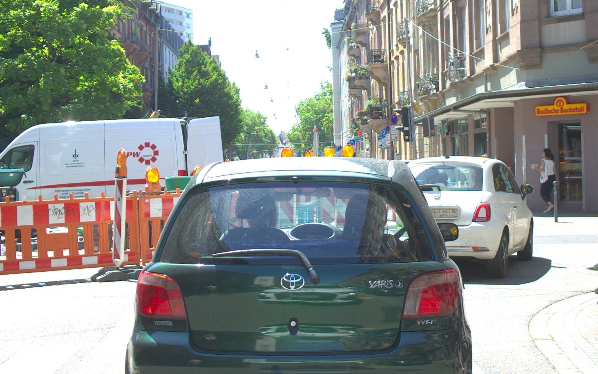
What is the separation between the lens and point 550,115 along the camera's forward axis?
92.6ft

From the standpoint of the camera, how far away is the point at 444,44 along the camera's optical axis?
152ft

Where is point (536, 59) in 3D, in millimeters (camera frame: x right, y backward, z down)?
(6437, -28658, -3306)

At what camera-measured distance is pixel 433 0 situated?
49.5 metres

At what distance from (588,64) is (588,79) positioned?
379 millimetres

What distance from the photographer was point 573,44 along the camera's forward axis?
28.0m

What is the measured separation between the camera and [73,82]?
3294 cm

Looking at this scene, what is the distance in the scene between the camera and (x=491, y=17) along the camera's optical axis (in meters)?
36.4

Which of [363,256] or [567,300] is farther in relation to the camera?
[567,300]

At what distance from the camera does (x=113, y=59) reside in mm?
35121

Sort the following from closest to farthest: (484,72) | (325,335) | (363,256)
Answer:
(325,335) < (363,256) < (484,72)

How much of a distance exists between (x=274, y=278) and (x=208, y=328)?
38cm

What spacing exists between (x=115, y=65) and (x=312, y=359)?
1207 inches

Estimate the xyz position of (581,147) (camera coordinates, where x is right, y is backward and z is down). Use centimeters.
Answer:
(859, -3226, -107)

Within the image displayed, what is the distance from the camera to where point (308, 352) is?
456cm

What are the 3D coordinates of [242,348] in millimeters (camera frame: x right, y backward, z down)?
(-233, -4576, 705)

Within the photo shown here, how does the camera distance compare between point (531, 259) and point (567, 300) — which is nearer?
point (567, 300)

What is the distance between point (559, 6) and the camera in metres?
28.5

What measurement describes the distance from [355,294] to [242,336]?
52 cm

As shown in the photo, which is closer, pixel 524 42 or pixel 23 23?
pixel 524 42

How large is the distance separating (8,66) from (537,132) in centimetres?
1611

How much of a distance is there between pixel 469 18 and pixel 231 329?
36738 millimetres

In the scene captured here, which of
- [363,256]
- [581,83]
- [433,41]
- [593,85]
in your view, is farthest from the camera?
[433,41]
